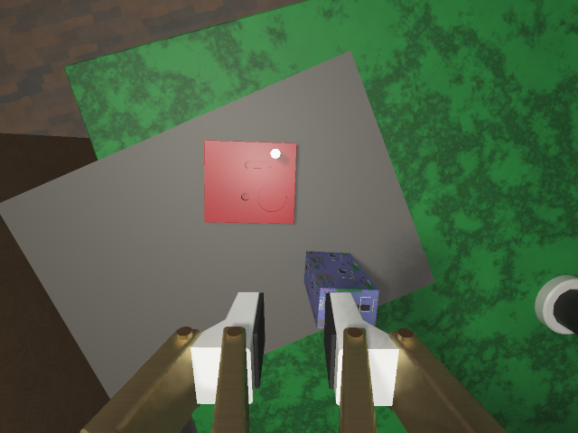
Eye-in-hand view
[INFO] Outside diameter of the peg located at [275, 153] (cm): 1.2
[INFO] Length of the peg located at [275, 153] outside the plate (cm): 4.7
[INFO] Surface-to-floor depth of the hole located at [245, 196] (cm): 1.0
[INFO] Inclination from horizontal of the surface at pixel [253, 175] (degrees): 0
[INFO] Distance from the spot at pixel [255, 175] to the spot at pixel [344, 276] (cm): 18.2
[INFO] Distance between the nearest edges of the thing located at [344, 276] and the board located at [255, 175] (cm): 4.7
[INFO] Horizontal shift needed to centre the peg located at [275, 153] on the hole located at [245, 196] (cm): 7.2
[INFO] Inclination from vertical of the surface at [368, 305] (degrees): 90
